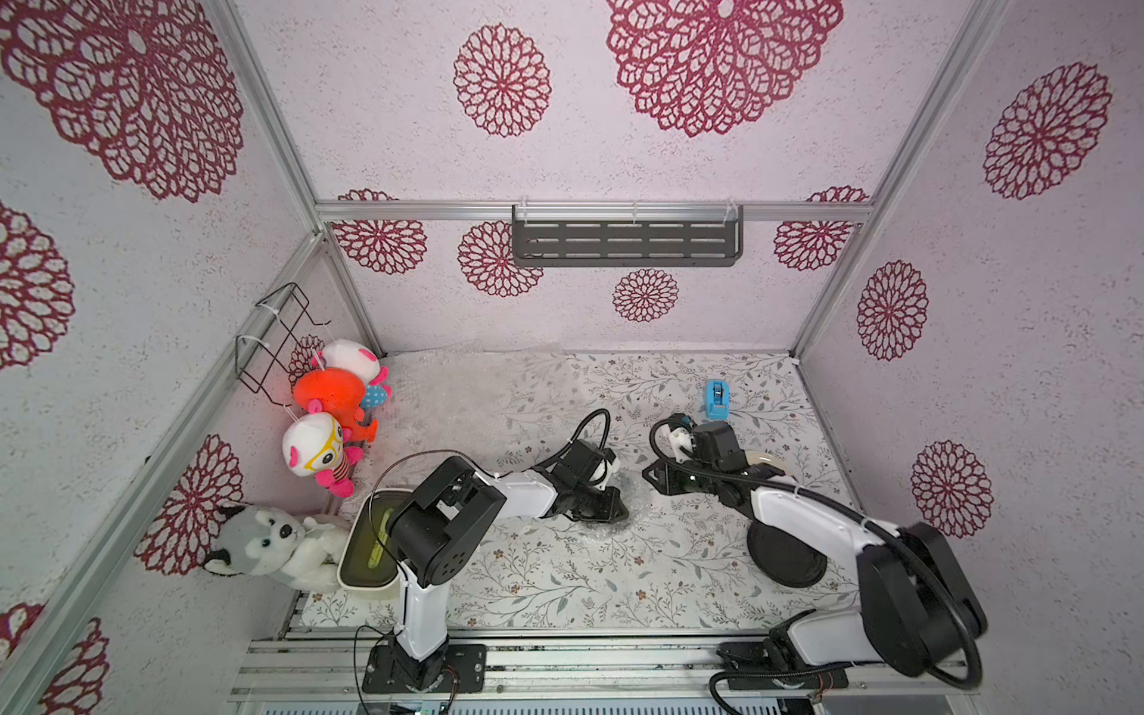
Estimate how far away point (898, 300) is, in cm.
91.7
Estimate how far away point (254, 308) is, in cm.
78.7
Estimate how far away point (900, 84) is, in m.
0.79
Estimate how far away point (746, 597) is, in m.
0.83
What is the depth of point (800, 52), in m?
0.76
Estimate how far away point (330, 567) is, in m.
0.82
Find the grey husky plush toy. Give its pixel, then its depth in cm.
(304, 554), 77.2 cm
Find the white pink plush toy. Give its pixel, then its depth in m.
(354, 357), 0.961 m
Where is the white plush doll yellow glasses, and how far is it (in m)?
(313, 444), 0.814 m
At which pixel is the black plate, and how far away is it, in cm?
(781, 568), 84.2 cm
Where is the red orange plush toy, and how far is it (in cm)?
(335, 392), 89.8 cm
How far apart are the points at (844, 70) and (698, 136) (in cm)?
25.6
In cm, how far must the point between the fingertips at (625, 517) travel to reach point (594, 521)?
10.5
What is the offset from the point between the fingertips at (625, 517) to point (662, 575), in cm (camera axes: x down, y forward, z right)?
9.7, -6.0, 6.4
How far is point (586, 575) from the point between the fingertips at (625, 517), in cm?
14.2
